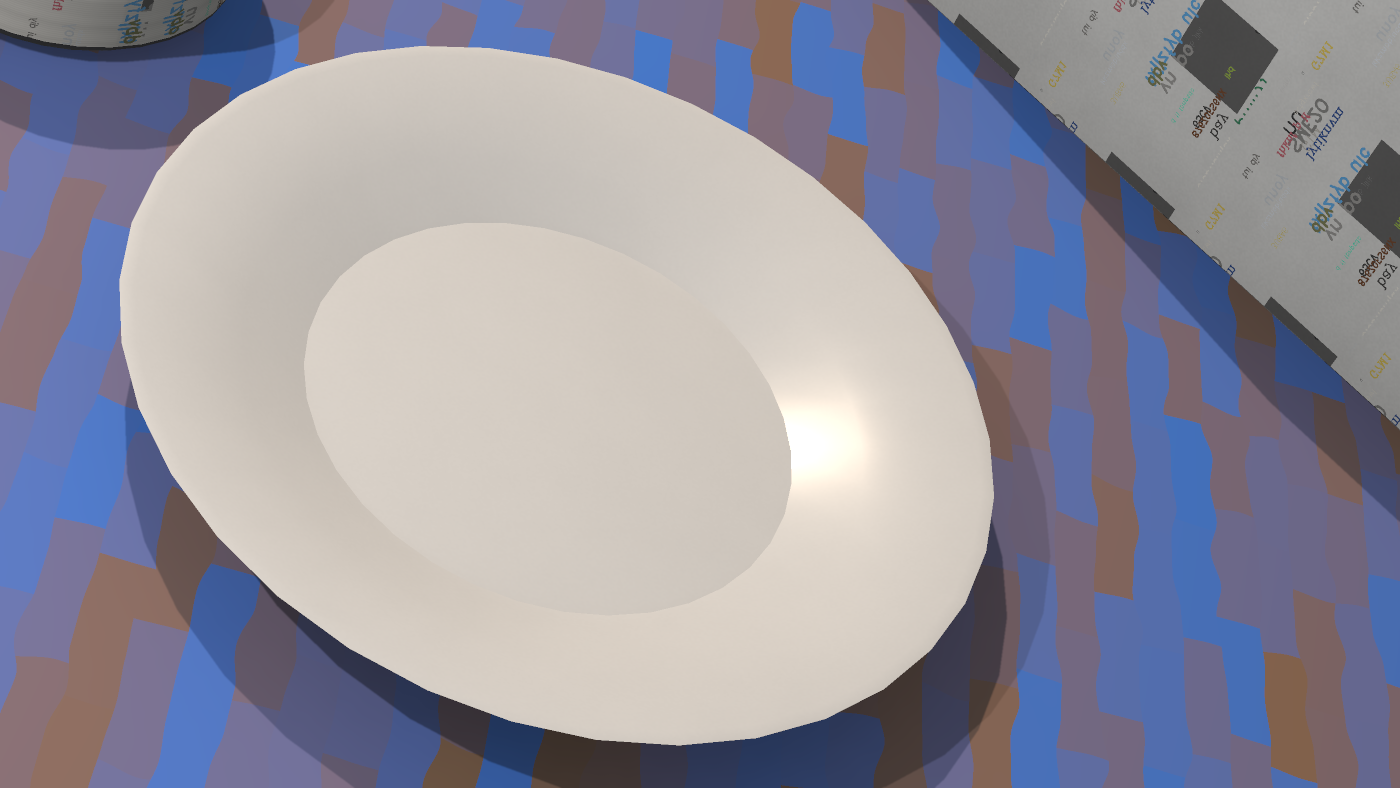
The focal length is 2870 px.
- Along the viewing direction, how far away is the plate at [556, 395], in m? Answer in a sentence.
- The distance from the camera to the plate at [556, 395] is 0.622 m.
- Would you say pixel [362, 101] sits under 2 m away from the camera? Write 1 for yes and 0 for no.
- 1
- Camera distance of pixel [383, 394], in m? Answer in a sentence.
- Relative to the camera, pixel [383, 394] sits at a depth of 0.605 m.
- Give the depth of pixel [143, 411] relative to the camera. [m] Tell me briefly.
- The camera sees pixel [143, 411] at a depth of 0.560 m.
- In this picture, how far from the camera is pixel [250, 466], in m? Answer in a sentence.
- From the viewpoint of this photo, pixel [250, 466] is 0.568 m away.
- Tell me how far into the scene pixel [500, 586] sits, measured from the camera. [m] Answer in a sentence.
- Seen from the camera, pixel [500, 586] lies at a depth of 0.581 m.
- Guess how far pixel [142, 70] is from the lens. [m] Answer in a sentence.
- In this image, the depth of pixel [142, 70] is roughly 0.650 m.
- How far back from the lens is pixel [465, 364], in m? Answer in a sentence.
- In this image, the depth of pixel [465, 364] is roughly 0.619 m.
